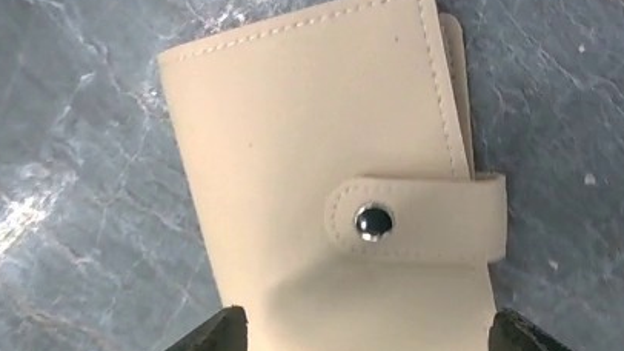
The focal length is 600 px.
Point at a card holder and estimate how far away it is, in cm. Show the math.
Position in the image: (354, 231)
Endpoints: (206, 246), (472, 171)
Span in the image = sqrt((472 - 206)**2 + (246 - 171)**2) = 276 px
True span ~ 7.7 cm
Distance from the camera = focal length * true span / span in the image = 600 * 7.7 / 276 = 16.7 cm
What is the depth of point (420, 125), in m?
0.15
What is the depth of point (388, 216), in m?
0.15
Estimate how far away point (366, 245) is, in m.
0.15
